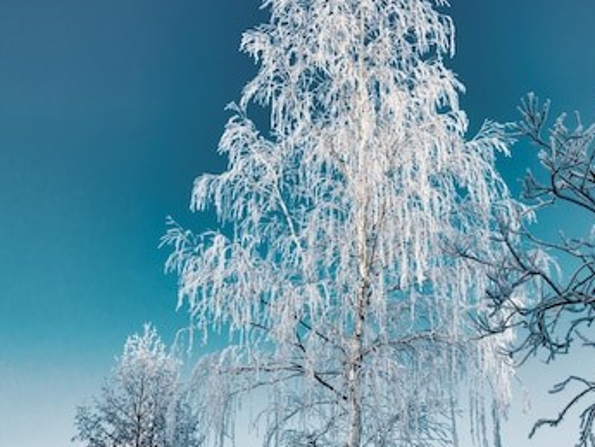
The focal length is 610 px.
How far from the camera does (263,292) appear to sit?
21.6 ft

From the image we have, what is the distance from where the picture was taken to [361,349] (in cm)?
649

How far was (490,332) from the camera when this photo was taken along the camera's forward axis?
2.88 meters

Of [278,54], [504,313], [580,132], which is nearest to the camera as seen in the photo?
[580,132]

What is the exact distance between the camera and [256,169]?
725 cm

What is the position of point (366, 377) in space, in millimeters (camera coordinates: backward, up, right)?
(-5979, -1488, 665)

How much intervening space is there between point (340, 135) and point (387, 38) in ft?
4.70

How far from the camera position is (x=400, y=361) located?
6398 mm

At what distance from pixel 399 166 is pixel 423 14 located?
6.76ft

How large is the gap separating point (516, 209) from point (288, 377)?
9.61 ft

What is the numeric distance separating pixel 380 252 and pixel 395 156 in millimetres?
1123

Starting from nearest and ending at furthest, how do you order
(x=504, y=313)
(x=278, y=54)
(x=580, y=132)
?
(x=580, y=132), (x=504, y=313), (x=278, y=54)

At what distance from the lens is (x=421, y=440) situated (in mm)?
5876

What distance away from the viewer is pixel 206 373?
6.62 meters

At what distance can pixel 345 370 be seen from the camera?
6.36 metres

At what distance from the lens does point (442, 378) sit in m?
6.06

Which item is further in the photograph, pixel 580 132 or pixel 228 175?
pixel 228 175

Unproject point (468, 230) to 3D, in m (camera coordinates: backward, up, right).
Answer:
(-6.42, -0.07, 1.78)

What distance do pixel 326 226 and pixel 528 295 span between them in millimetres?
2227

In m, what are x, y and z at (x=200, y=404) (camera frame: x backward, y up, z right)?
(-6.58, -1.95, -1.04)

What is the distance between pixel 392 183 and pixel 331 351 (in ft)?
6.40

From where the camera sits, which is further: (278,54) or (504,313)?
(278,54)
